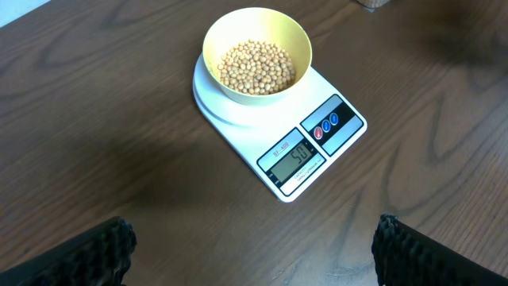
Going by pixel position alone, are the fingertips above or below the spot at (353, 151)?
below
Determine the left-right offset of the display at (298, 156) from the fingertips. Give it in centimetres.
5.1 centimetres to the right
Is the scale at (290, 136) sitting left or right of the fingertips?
right
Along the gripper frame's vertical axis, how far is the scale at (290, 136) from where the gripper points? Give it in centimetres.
5.7 centimetres down
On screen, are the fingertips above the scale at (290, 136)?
no
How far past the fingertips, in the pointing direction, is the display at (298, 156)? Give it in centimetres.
19.7 centimetres
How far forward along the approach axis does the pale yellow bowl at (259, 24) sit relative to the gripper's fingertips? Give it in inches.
10.8 inches
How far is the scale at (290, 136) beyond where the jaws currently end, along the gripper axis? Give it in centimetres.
21.2 centimetres
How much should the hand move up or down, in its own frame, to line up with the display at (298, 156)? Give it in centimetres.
7.6 centimetres down
